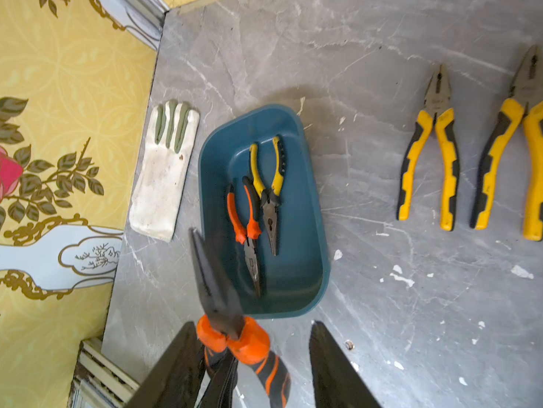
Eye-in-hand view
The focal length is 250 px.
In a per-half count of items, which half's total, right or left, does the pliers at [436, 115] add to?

Right.

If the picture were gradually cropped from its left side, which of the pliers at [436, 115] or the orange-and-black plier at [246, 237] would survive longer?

The pliers.

